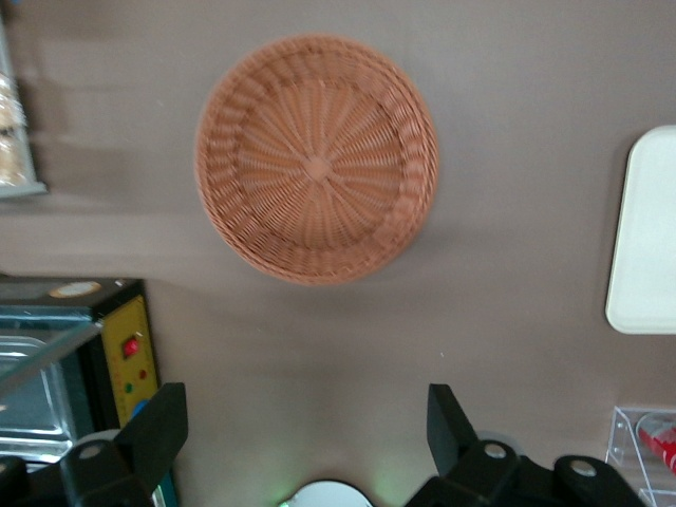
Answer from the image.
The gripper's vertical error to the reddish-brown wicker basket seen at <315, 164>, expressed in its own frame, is 11.2 cm up.
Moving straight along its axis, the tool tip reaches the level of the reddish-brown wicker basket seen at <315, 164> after 39.1 cm.
